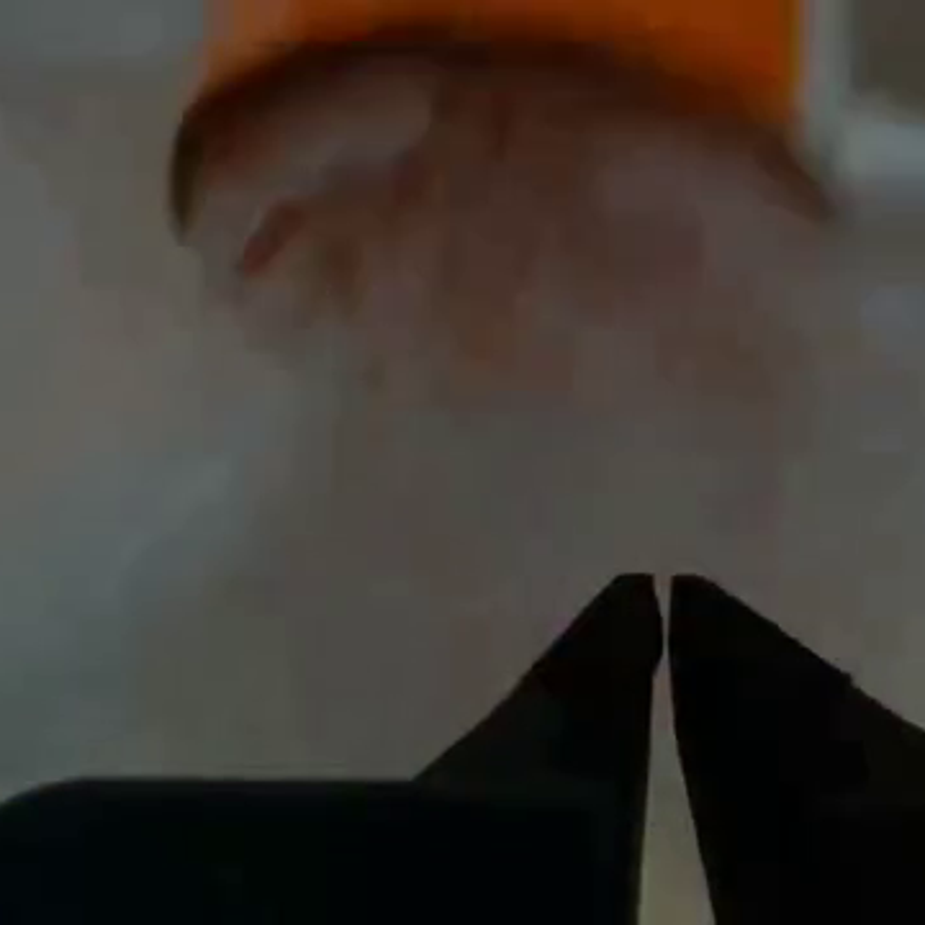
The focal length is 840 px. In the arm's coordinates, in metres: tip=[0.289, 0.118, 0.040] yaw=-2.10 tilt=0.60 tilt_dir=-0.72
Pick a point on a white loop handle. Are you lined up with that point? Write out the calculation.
White loop handle: pixel (918, 155)
Spot straight below the gripper: (603, 621)
Offset right in the image ≈ 0.073 m
Offset up in the image ≈ 0.103 m
Image right, in the arm's axes = (cos(yaw), sin(yaw)) = (cos(-2.10), sin(-2.10)) = (-0.505, -0.863)
Image up, in the arm's axes = (-sin(yaw), cos(yaw)) = (0.863, -0.505)
Move = offset right × image right + offset up × image up = 0.073 × (-0.505, -0.863) + 0.103 × (0.863, -0.505) = (0.052, -0.115) m
Target = tip + move = (0.289, 0.118) + (0.052, -0.115) = (0.341, 0.003) m
Length of the move = √(0.052² + (-0.115)²) = 0.126 m
Lined up (within 0.02 m)? 0.126 ≥ 0.02, so no
